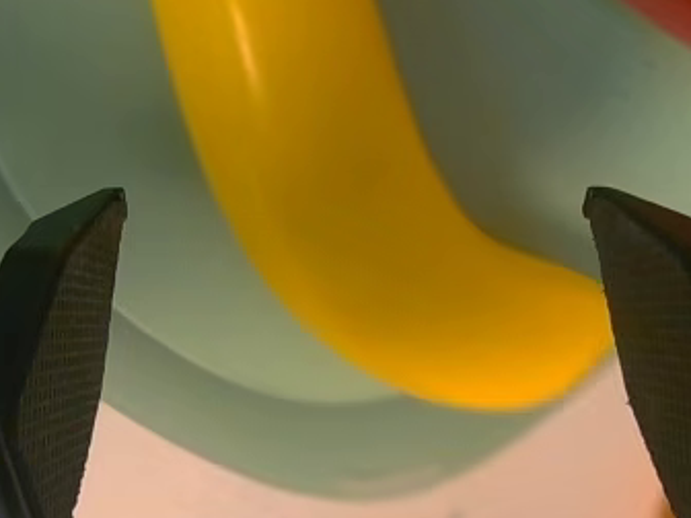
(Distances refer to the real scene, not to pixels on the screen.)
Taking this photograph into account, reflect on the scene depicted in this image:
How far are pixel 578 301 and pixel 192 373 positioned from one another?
0.088 metres

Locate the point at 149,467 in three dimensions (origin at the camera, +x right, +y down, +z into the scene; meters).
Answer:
(-0.043, 0.045, 0.179)

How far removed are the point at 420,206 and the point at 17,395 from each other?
100 mm

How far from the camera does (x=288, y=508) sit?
0.199 meters

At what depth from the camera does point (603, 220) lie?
12.7 centimetres

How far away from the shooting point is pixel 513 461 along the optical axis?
21.9 centimetres

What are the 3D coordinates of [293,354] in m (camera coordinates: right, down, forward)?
(-0.012, 0.021, 0.185)

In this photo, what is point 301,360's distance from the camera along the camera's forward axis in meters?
0.187

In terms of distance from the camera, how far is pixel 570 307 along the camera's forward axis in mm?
187

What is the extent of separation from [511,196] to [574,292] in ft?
0.085

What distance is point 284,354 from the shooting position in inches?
7.27

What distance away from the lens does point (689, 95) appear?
0.616 ft

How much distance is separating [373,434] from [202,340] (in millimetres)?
50

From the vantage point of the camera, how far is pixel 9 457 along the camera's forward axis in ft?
0.268

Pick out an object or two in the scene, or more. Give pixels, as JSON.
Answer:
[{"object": "toy banana", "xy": [301, 107]}]
